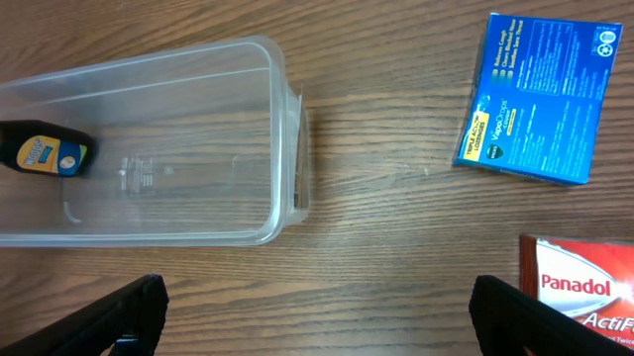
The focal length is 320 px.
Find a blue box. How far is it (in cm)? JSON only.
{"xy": [541, 99], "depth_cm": 21.9}
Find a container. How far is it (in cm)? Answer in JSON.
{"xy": [178, 157], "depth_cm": 32.9}
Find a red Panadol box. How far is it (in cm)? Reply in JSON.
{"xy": [585, 287], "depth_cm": 20.1}
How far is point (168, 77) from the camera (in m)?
0.25
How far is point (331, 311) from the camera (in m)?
0.27
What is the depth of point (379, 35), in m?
0.29
